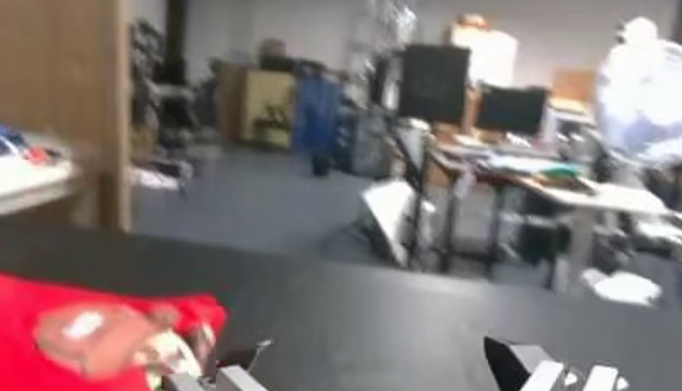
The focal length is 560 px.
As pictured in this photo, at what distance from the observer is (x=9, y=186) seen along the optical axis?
3.274 ft

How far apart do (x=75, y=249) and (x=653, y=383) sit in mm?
675

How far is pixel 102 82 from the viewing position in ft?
5.175

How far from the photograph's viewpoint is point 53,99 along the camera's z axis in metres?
1.579

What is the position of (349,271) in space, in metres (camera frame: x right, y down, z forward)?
(0.011, 0.098, 0.719)

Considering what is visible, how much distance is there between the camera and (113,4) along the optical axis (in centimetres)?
152.9

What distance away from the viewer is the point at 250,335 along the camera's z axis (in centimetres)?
51.9

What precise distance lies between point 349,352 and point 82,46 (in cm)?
138.1

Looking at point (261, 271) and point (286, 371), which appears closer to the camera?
point (286, 371)

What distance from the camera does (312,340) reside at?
1.694 ft

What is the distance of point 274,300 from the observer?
0.607 metres

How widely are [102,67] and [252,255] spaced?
1.071 metres

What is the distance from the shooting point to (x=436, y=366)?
48.5 centimetres

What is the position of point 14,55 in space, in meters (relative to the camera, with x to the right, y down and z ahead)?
(-0.884, -0.378, 1.548)

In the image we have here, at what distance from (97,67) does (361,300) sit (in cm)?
125.9

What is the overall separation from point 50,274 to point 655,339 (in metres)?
0.667

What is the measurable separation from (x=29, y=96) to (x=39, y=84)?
0.148ft

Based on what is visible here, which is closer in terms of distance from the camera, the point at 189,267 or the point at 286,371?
the point at 286,371

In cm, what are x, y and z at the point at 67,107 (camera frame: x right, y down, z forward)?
(-76.3, -24.2, 158.7)

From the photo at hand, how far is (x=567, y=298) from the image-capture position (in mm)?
676
